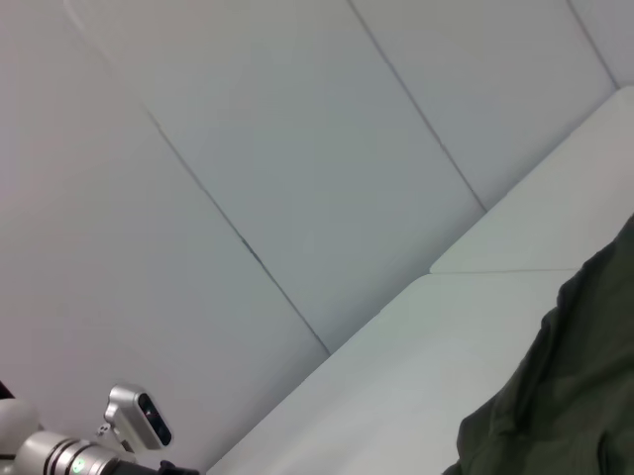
The shirt @ x=566, y=397 is at a depth of 508 millimetres.
Measured from the camera, the panelled wall @ x=248, y=148 is 1024 millimetres away.
As the crow flies, the spot at x=382, y=446 to the spot at x=370, y=373 is 187 millimetres.
Along the optical axis, the spot at x=370, y=373 is offset behind the spot at x=382, y=446 by 183 millimetres.
